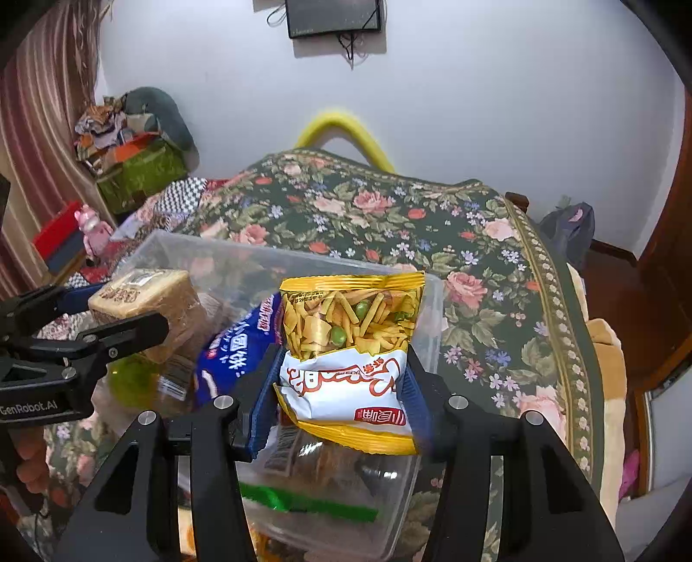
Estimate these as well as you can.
### Give me the range from the camera to the spot at pixel [239, 126]. Round it. Write numbers in words.
One hundred sixteen centimetres

### Give me the range from the camera to the spot at pixel [302, 204]. Round it. Write numbers in words.
Thirty-seven centimetres

### Depth to the spot at pixel [172, 362], please. Round it. Write numbers in words.
Sixteen centimetres

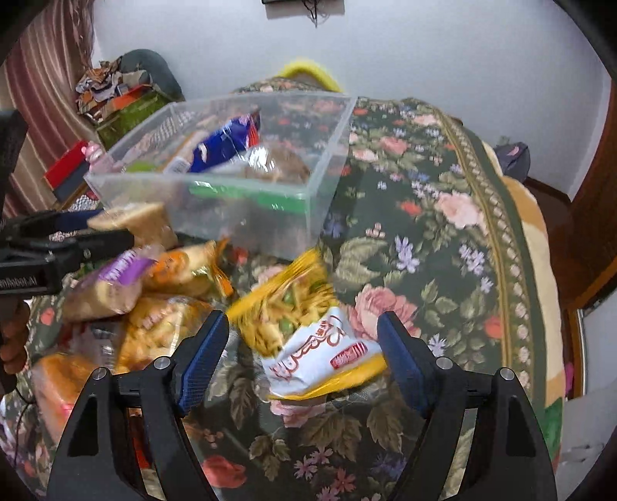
### Give me the range from the camera to the spot at pixel [221, 113]. Round it. Write numbers in words.
Twenty-four centimetres

### Give me the range from the camera to the spot at pixel [202, 134]. Round it. Write numbers in words.
Twenty-four centimetres

### Depth to the spot at pixel [235, 296], please. Round it. Write numbers in words.
Fifteen centimetres

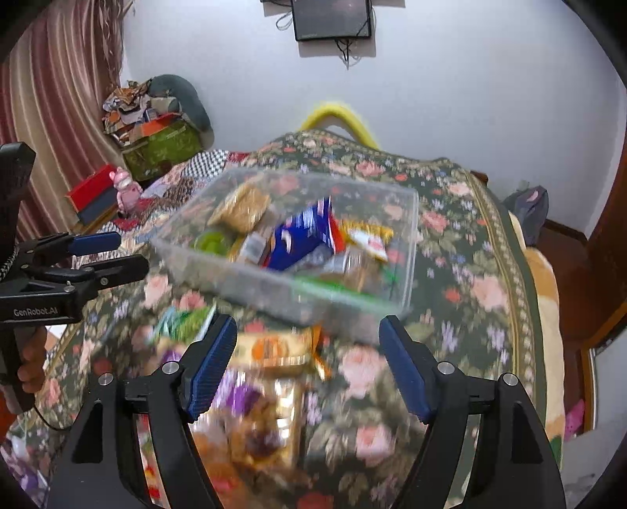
### Give me the range from the camera to the spot at pixel [243, 323]. Round it. Write numbers in words.
Twenty-three centimetres

### Give me the range from the camera to the spot at pixel [386, 221]. Round it. Write numbers in words.
Twenty-eight centimetres

### Depth to the spot at pixel [253, 335], please. Round it. Write numbers in words.
Twenty centimetres

